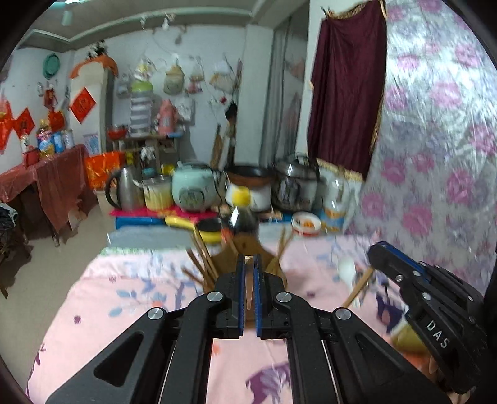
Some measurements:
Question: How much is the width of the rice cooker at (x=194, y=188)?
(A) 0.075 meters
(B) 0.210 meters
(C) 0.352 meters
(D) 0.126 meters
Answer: (B) 0.210 meters

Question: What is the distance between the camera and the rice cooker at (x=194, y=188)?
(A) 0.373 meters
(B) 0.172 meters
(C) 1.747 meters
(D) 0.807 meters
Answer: (D) 0.807 meters

